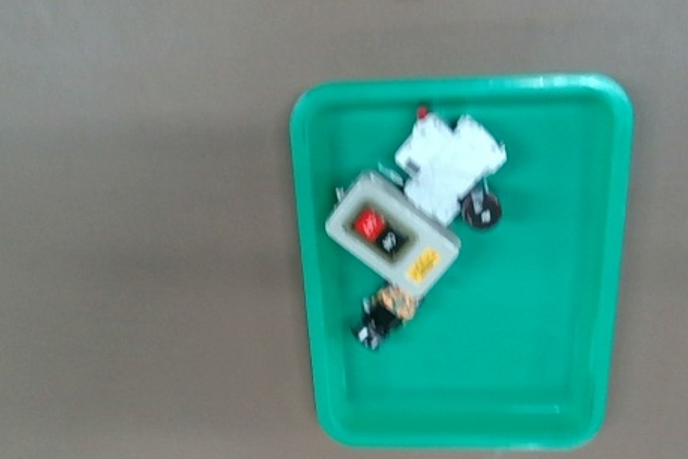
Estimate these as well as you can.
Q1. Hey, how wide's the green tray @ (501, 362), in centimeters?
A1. Roughly 26.1 centimeters.

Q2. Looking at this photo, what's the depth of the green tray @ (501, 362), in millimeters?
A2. Depth: 542 millimeters.

